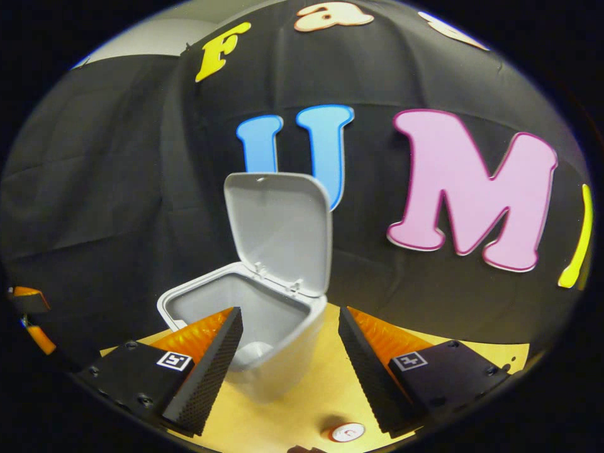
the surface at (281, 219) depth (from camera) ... 352 millimeters
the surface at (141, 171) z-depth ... 694 millimeters
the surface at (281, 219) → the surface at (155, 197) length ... 751 millimeters
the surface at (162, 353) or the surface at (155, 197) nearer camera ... the surface at (162, 353)
